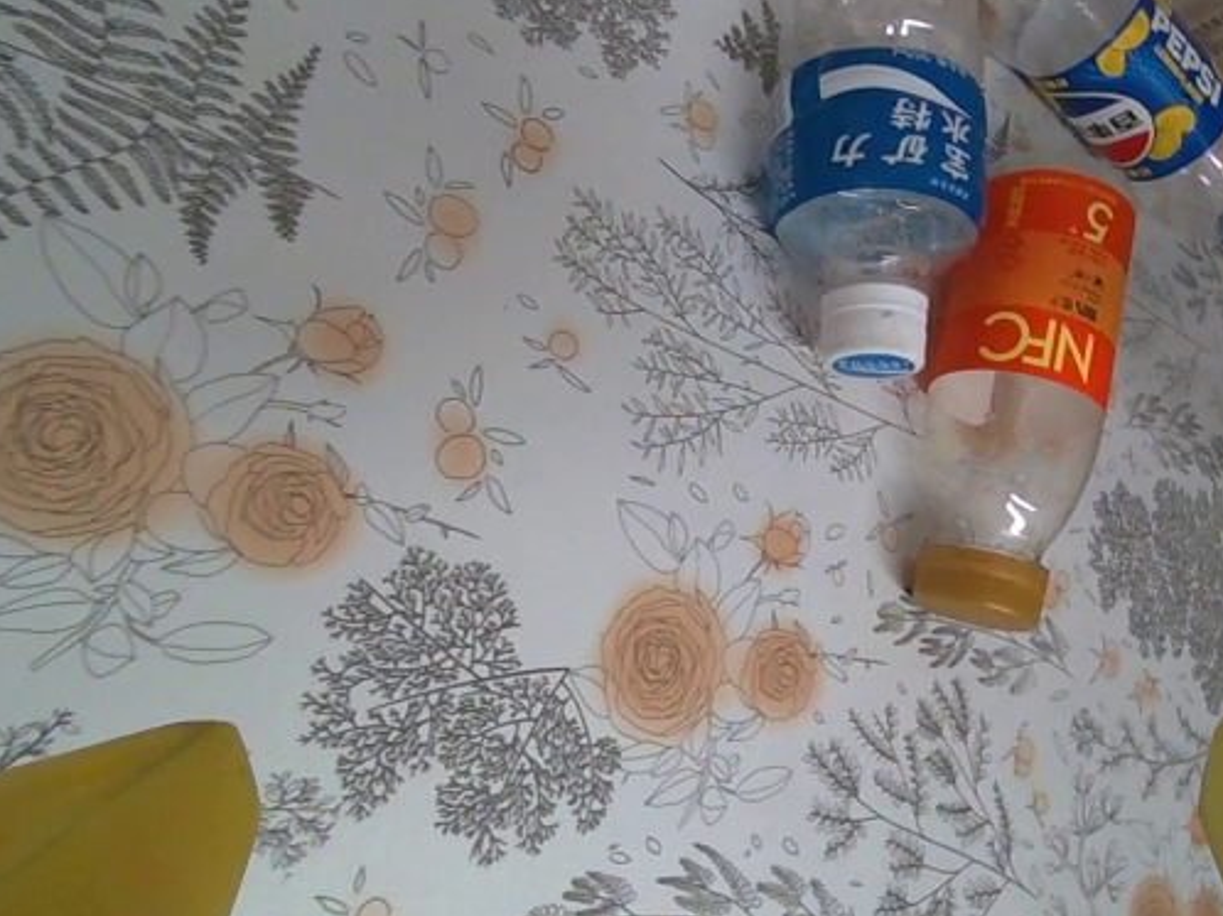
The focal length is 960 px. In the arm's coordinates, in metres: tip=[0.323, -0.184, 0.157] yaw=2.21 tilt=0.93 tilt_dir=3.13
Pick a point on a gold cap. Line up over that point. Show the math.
Gold cap: pixel (981, 588)
Going straight down, the gripper lands at: (303, 706)
Error right in the image ≈ 0.182 m
Error up in the image ≈ 0.028 m
Image right, in the arm's axes = (cos(yaw), sin(yaw)) = (cos(2.21), sin(2.21)) = (-0.597, 0.803)
Image up, in the arm's axes = (-sin(yaw), cos(yaw)) = (-0.803, -0.597)
Move = error right * image right + error up * image up = 0.182 * (-0.597, 0.803) + 0.028 * (-0.803, -0.597) = (-0.131, 0.129) m
Target = tip + move = (0.323, -0.184) + (-0.131, 0.129) = (0.192, -0.055) m
Length of the move = sqrt((-0.131)^2 + 0.129^2) = 0.184 m
Lined up to begin with (within 0.02 m)? 0.184 >= 0.02, so no
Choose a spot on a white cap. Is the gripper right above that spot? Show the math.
White cap: pixel (873, 325)
Going straight down, the gripper lands at: (303, 706)
Error right in the image ≈ 0.133 m
Error up in the image ≈ 0.099 m
Image right, in the arm's axes = (cos(yaw), sin(yaw)) = (cos(2.21), sin(2.21)) = (-0.597, 0.803)
Image up, in the arm's axes = (-sin(yaw), cos(yaw)) = (-0.803, -0.597)
Move = error right * image right + error up * image up = 0.133 * (-0.597, 0.803) + 0.099 * (-0.803, -0.597) = (-0.159, 0.048) m
Target = tip + move = (0.323, -0.184) + (-0.159, 0.048) = (0.164, -0.136) m
Length of the move = sqrt((-0.159)^2 + 0.048^2) = 0.166 m
Lined up (within 0.02 m)? 0.166 >= 0.02, so no
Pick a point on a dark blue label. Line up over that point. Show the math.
Dark blue label: pixel (1116, 57)
Going straight down, the gripper lands at: (303, 706)
Error right in the image ≈ 0.269 m
Error up in the image ≈ 0.235 m
Image right, in the arm's axes = (cos(yaw), sin(yaw)) = (cos(2.21), sin(2.21)) = (-0.597, 0.803)
Image up, in the arm's axes = (-sin(yaw), cos(yaw)) = (-0.803, -0.597)
Move = error right * image right + error up * image up = 0.269 * (-0.597, 0.803) + 0.235 * (-0.803, -0.597) = (-0.349, 0.076) m
Target = tip + move = (0.323, -0.184) + (-0.349, 0.076) = (-0.026, -0.108) m
Length of the move = sqrt((-0.349)^2 + 0.076^2) = 0.357 m
Lined up to begin with (within 0.02 m)? 0.357 >= 0.02, so no
